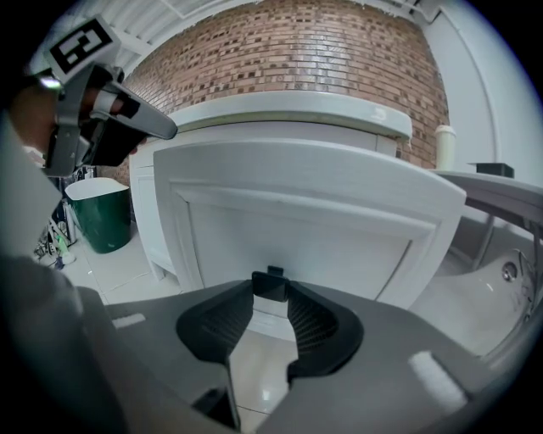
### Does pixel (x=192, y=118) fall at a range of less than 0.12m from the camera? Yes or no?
no

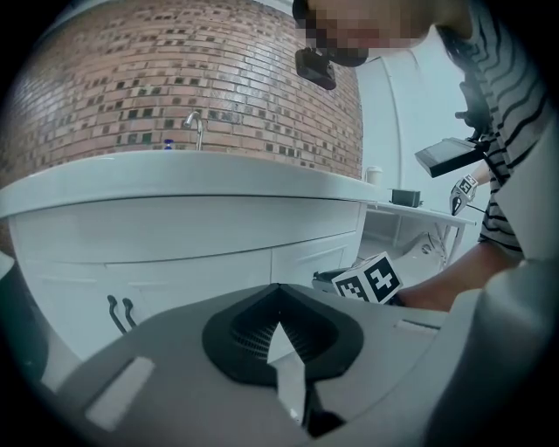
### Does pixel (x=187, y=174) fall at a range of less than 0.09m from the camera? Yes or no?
no

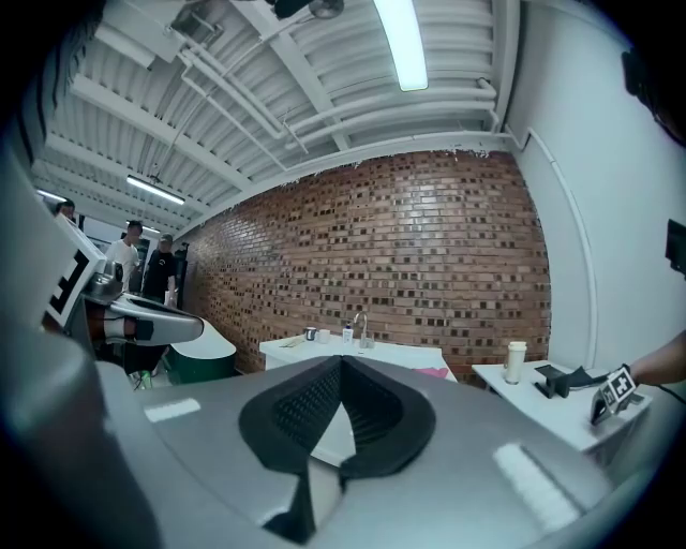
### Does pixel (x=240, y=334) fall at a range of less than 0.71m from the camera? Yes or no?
no

